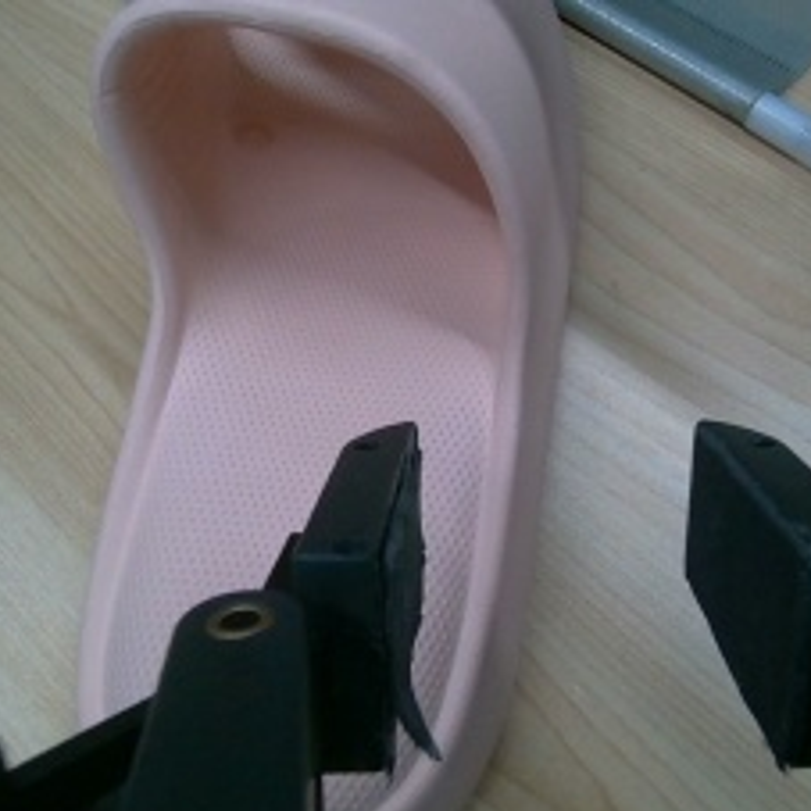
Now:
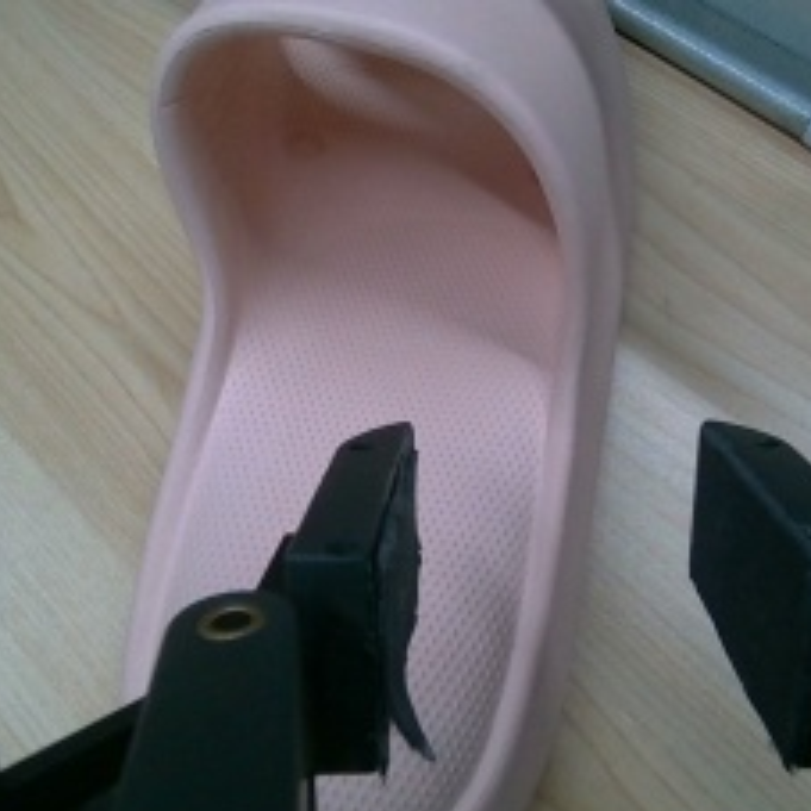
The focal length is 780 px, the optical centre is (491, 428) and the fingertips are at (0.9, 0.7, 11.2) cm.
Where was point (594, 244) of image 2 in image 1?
[536, 229]
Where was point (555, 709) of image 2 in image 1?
[507, 681]
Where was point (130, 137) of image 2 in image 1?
[79, 129]
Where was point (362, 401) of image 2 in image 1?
[313, 386]
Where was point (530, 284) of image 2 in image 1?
[476, 268]
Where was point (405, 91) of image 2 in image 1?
[348, 79]
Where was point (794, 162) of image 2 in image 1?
[738, 147]
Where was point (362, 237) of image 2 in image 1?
[311, 225]
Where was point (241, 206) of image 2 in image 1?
[189, 195]
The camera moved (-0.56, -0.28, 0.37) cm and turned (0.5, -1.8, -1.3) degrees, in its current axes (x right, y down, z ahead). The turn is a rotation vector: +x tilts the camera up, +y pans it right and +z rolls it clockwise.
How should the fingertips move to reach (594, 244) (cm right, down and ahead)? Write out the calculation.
Same point in image 1: (536, 229)
Lens distortion: small
Corrected for the turn = (536, 229) rotated by (-0.5, 1.8, 1.3) degrees = (565, 237)
Disparity in x = 565 − 594 = -29 px
Pixels from centre = 565 − 491 = 74 px
Depth = (focal length × move right − pixels from centre × move ahead) / disparity = (780 × (-0.56) − 74 × 0.37) / (-29) = (-436.8 − 27.38) / (-29) = -464.18 / (-29) = 16.0 cm
Right of the camera = (x − centre x) × depth / focal length = (594 − 491) × 16.0 / 780 = 2.1 cm
Down from the camera = (y − centre y) × depth / focal length = (244 − 428) × 16.0 / 780 = -3.8 cm
From the fingertips = (right, down, depth) − fingertips = (2.1, -3.8, 16.0) − (0.9, 0.7, 11.2) = (1.2, -4.5, 4.8) cm
Is that point where the fingertips would close? no
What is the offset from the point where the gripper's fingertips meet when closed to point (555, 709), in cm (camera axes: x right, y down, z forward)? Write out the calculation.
Same point in image 1: (507, 681)
Lens distortion: small
Corrected for the turn = (507, 681) rotated by (-0.5, 1.8, 1.3) degrees = (526, 689)
Disparity in x = 526 − 555 = -29 px
Pixels from centre = 526 − 491 = 35 px
Depth = (focal length × move right − pixels from centre × move ahead) / disparity = (780 × (-0.56) − 35 × 0.37) / (-29) = (-436.8 − 12.95) / (-29) = -449.75 / (-29) = 15.5 cm
Right of the camera = (x − centre x) × depth / focal length = (555 − 491) × 15.5 / 780 = 1.3 cm
Down from the camera = (y − centre y) × depth / focal length = (709 − 428) × 15.5 / 780 = 5.6 cm
From the fingertips = (right, down, depth) − fingertips = (1.3, 5.6, 15.5) − (0.9, 0.7, 11.2) = (0.4, 4.9, 4.3) cm
Is that point where the fingertips would close? no
